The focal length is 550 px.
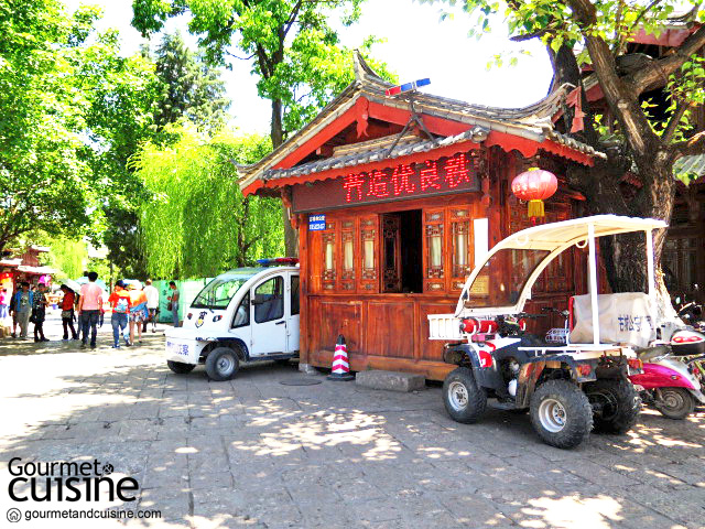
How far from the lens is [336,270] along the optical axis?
1041 cm

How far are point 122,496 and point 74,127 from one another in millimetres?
12858

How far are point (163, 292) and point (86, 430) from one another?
20.6 meters

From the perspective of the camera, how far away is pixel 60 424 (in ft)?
22.1

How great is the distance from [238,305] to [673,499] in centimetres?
770

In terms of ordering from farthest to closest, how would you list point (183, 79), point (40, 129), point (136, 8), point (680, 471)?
point (183, 79)
point (136, 8)
point (40, 129)
point (680, 471)

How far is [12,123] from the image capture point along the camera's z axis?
11953mm

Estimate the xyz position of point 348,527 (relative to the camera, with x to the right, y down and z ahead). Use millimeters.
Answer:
(-27, 1850, 3865)

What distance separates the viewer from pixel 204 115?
34219mm

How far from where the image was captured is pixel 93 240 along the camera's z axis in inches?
677

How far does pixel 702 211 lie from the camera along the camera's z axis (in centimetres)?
1130

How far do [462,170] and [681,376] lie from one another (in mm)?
4016

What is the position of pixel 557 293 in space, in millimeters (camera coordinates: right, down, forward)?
(3493, 496, 9336)

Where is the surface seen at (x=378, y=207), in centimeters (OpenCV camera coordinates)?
(46, -101, 975)

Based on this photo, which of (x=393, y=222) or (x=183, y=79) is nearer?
(x=393, y=222)

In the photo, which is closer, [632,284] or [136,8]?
[632,284]

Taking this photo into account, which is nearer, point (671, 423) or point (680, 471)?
point (680, 471)

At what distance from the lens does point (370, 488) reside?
4590 mm

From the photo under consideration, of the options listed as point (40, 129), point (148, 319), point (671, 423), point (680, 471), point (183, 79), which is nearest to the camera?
point (680, 471)

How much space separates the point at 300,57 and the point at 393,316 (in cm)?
942

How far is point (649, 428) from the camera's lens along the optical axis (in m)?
6.41

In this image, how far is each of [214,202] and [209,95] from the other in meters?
19.7

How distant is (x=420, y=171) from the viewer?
8.96m
